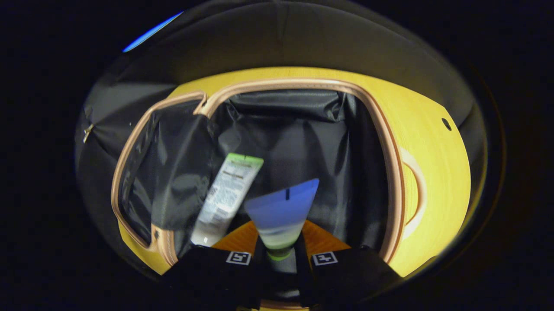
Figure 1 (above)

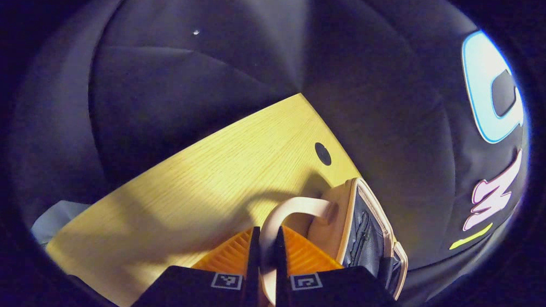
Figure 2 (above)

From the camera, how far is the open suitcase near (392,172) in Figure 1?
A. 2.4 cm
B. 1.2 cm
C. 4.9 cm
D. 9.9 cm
D
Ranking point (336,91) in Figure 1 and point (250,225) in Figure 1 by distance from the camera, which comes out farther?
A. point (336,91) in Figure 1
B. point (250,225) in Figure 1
A
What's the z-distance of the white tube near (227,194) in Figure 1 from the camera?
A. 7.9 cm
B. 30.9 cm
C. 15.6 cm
C
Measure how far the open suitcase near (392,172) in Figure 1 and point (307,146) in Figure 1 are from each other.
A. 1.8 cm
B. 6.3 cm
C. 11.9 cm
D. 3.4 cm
C
